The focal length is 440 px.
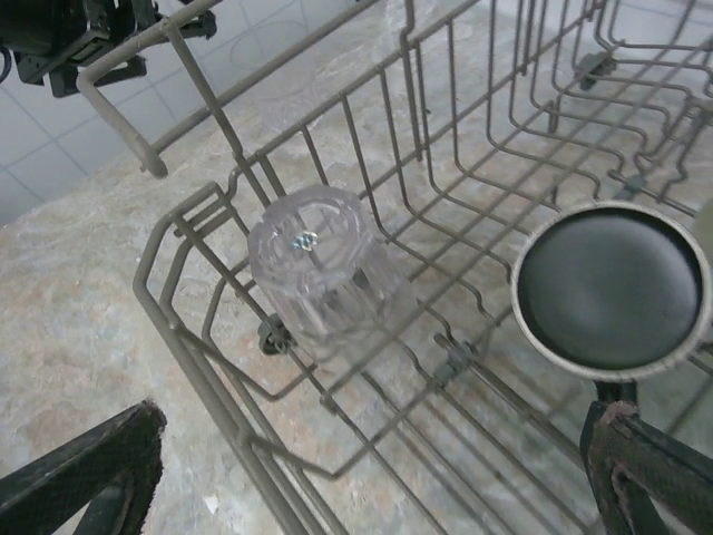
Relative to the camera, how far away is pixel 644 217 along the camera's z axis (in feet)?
0.618

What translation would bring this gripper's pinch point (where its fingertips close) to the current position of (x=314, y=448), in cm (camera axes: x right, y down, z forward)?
(-3.3, 8.9, 20.2)

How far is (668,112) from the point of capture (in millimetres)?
364

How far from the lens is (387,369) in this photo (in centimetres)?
31.7

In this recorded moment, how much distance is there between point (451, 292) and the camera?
0.341 metres

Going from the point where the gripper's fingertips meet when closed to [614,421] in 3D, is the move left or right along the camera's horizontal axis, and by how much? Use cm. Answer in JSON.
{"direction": "right", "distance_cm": 4.6}

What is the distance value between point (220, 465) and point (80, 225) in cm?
32.6

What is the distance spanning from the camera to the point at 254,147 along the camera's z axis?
48.7cm

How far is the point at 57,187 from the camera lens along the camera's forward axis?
1.842 feet

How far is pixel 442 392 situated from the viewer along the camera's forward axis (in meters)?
0.268

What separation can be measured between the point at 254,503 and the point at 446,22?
328mm

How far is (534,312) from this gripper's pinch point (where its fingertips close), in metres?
0.138

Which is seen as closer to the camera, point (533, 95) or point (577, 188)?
point (577, 188)

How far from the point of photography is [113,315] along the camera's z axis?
39.5 cm

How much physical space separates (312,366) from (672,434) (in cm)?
23.6

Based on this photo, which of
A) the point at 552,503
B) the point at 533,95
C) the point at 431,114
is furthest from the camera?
the point at 431,114

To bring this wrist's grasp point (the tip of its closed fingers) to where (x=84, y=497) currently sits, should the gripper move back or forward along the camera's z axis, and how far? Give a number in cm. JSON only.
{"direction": "back", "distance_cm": 2.5}

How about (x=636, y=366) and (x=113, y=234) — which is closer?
(x=636, y=366)

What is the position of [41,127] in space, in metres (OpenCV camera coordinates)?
(-0.378, -0.167, 0.511)

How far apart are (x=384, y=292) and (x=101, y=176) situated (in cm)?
44.0

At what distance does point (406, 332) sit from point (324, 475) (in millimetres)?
113

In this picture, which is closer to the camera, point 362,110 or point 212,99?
point 212,99

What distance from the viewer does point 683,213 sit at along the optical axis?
32.8 cm

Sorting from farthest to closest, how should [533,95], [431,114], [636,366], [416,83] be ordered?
[416,83] > [431,114] > [533,95] > [636,366]

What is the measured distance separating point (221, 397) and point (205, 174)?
366mm

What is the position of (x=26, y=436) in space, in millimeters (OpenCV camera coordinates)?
(-267, 134, 344)

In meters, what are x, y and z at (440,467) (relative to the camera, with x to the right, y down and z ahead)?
(0.051, 0.127, 0.276)
